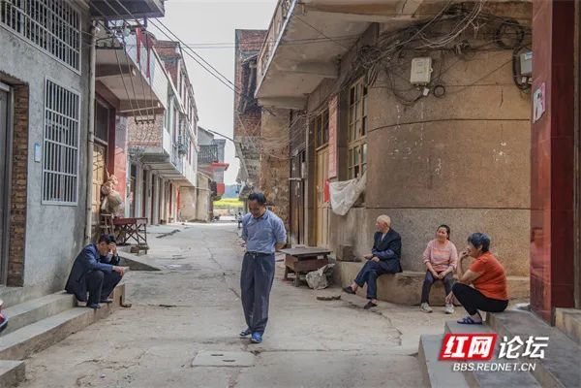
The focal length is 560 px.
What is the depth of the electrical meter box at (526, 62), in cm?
793.8
